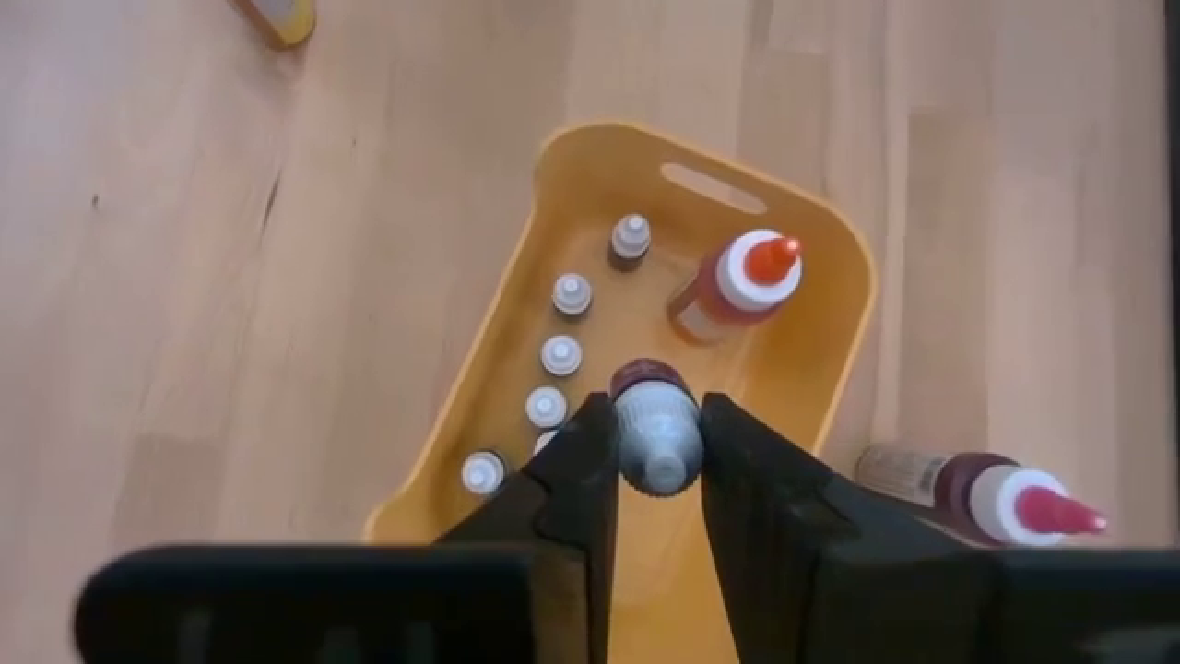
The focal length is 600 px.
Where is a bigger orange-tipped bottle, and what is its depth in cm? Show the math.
Position in the image: (747, 277)
Edges: (715, 251), (759, 322)
Apparent size = √((759 − 715)² + (322 − 251)²) = 84 px
Actual size ≈ 3.1 cm
Depth = focal length × actual size ÷ apparent size = 600 × 3.1 ÷ 84 = 22.1 cm
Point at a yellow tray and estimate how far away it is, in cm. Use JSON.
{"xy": [780, 366], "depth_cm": 27.7}
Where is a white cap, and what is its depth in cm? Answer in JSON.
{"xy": [546, 403], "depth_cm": 25.9}
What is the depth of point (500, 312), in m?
0.262
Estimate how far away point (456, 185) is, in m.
0.312
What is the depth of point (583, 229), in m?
0.304
